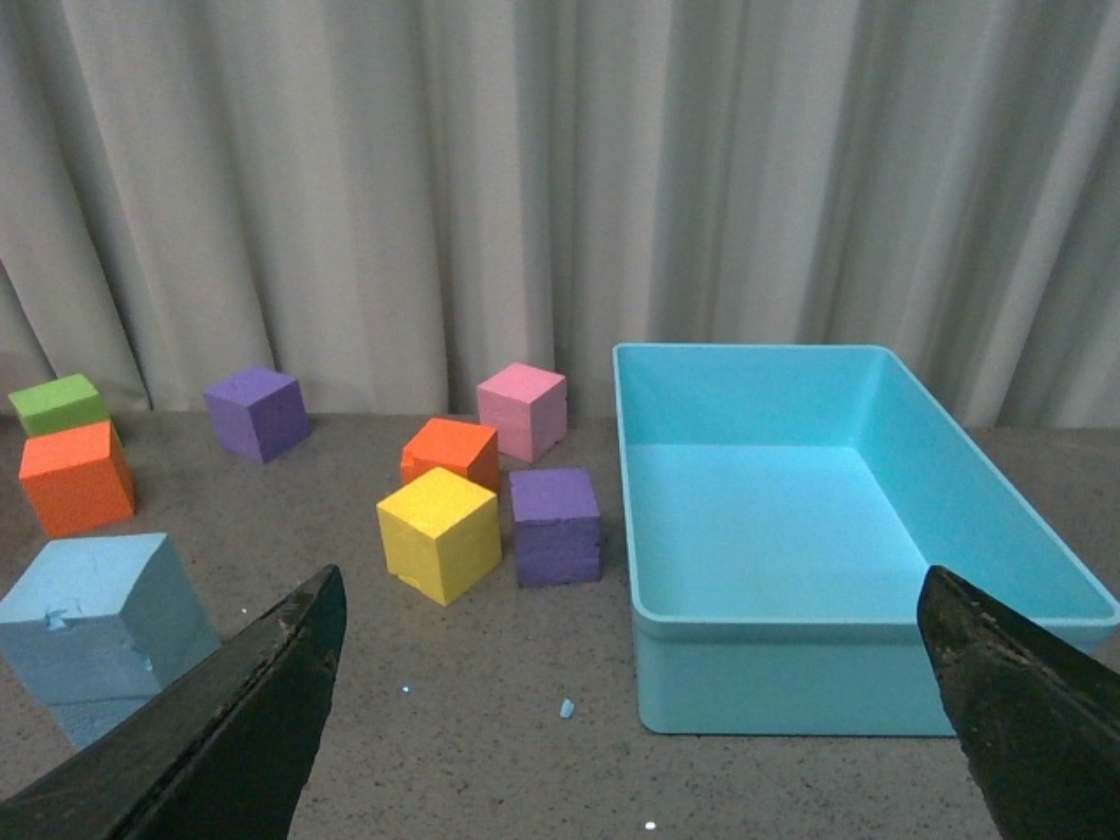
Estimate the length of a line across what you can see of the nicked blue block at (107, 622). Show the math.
Real size: about 7.8 cm
Edges: (102, 538), (113, 699)
Size in pixels = sqrt((113 - 102)^2 + (699 - 538)^2) = 161 px
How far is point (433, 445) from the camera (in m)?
0.534
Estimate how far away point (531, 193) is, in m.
0.606
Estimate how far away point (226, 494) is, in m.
0.589
